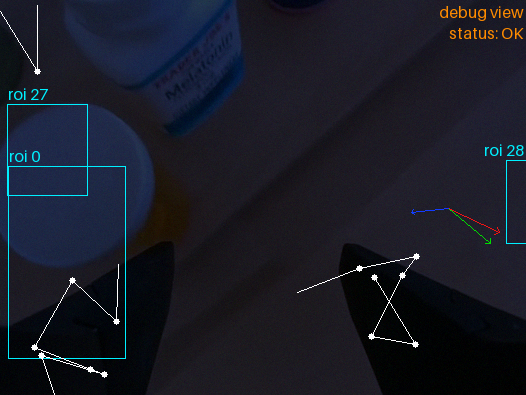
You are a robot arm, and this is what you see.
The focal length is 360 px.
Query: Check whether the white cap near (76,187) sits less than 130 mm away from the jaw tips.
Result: Yes.
